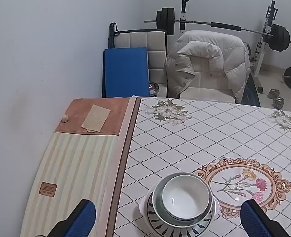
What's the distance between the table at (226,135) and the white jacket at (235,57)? 725 millimeters
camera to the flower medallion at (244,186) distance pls 511 millimeters
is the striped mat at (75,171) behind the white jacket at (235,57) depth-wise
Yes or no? no
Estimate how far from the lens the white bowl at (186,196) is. 425 millimeters
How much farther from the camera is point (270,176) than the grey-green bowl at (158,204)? 110 millimeters
